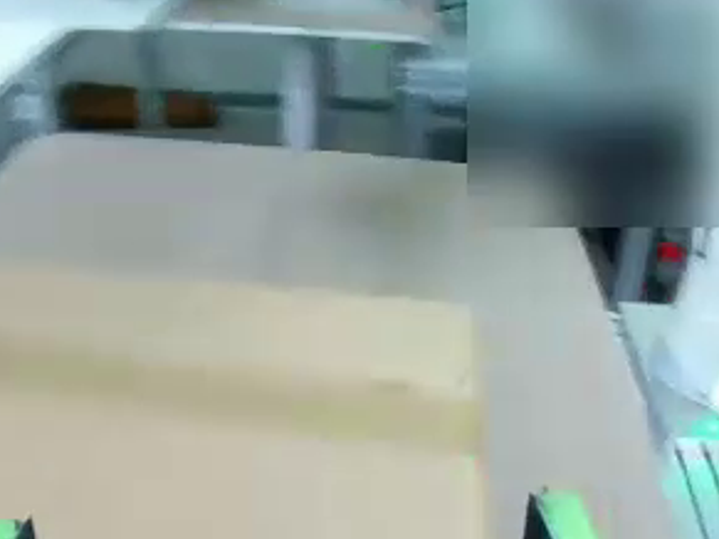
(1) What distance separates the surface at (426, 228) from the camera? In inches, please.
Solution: 33
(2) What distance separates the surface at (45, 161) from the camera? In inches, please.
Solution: 35
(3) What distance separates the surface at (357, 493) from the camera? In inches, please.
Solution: 15
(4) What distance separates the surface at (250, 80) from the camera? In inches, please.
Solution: 131
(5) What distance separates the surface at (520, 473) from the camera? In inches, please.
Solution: 22
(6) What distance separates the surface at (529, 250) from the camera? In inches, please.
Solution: 32
